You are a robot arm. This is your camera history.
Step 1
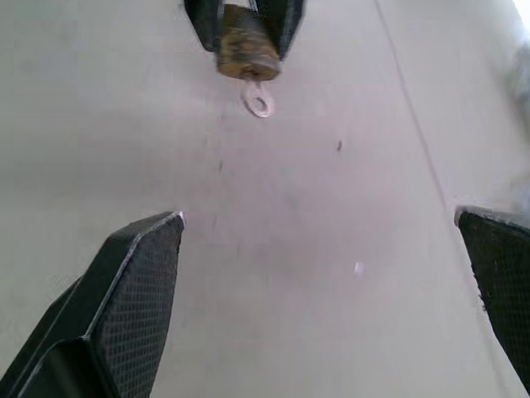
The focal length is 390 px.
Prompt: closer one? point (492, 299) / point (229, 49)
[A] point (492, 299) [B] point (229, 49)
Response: A

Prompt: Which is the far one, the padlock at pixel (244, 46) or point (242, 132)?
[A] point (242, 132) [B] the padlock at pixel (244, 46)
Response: A

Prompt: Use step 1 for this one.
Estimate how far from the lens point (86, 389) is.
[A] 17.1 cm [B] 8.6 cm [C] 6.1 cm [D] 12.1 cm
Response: C

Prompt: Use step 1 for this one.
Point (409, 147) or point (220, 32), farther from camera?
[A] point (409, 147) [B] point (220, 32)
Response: A

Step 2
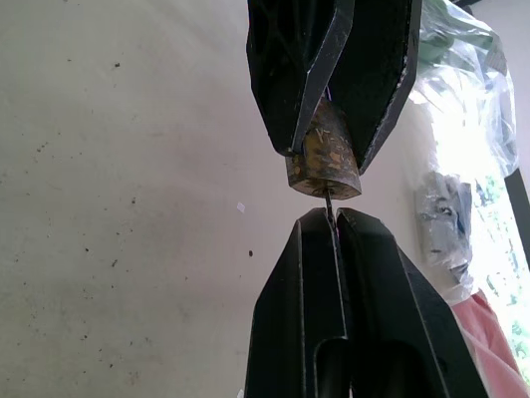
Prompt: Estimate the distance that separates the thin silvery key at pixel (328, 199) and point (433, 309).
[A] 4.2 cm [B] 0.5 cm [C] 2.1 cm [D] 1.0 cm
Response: A

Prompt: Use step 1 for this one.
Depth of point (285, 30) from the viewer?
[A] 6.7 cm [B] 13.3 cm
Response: B

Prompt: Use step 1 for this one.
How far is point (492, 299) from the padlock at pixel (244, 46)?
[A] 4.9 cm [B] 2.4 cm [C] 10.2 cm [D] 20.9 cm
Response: C

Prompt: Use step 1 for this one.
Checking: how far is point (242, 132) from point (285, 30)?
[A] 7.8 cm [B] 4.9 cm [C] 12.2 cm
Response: A

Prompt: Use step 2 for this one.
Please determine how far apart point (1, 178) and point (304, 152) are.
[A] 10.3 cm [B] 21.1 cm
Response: A

